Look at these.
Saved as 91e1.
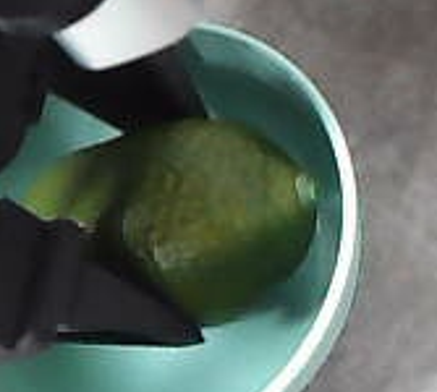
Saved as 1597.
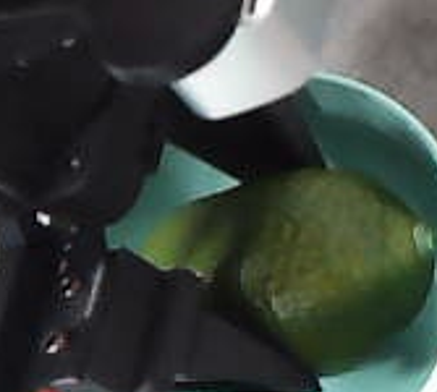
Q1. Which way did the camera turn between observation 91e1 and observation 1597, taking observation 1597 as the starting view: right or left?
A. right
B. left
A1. A

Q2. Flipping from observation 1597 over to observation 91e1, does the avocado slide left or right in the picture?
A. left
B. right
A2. A

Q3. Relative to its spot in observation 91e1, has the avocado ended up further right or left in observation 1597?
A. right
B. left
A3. A

